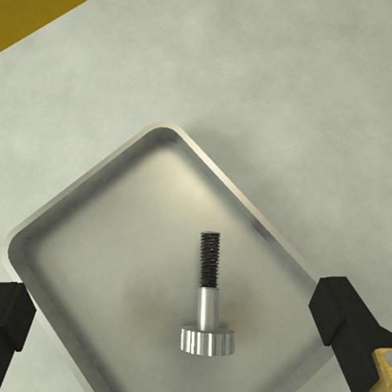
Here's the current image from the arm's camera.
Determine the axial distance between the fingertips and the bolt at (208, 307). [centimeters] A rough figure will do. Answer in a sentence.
Depth-wise, along the approach, the bolt at (208, 307) lies in front of the fingers by 6 cm.
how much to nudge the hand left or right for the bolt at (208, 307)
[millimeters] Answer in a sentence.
Seen from the wrist camera, the bolt at (208, 307) is offset from the fingertips by 26 mm right.
